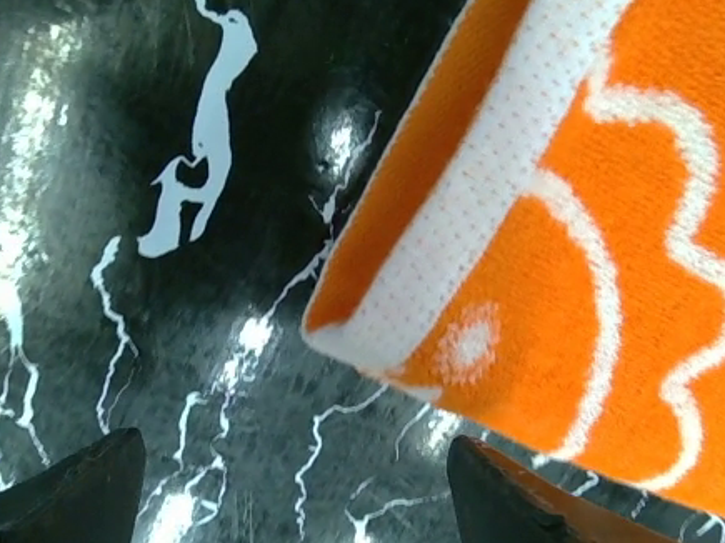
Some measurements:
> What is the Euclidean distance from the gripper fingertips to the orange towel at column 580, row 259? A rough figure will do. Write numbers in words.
seventy-six millimetres
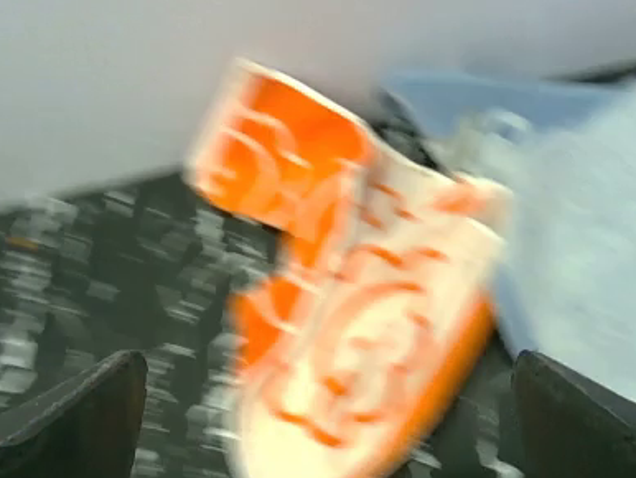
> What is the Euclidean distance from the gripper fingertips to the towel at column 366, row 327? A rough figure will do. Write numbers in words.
two hundred seventy-seven millimetres
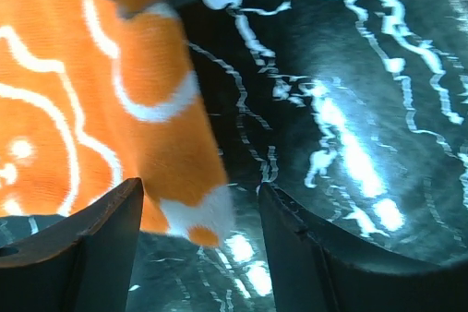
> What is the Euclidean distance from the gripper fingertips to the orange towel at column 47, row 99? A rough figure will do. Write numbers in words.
one hundred three millimetres
